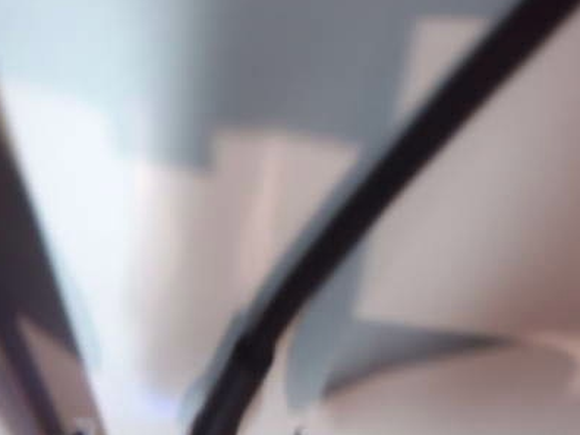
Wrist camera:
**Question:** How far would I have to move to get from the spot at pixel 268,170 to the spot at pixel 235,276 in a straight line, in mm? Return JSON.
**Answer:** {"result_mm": 20}

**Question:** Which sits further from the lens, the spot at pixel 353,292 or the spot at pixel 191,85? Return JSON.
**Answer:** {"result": "spot at pixel 353,292"}

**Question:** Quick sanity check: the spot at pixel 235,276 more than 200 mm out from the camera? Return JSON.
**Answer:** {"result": false}

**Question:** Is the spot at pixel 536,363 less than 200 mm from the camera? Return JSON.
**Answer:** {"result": true}

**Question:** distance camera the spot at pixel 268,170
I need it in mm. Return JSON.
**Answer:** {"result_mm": 69}

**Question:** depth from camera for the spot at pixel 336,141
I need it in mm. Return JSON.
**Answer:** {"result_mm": 65}

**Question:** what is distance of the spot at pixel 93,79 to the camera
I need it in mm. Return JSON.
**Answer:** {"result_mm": 63}

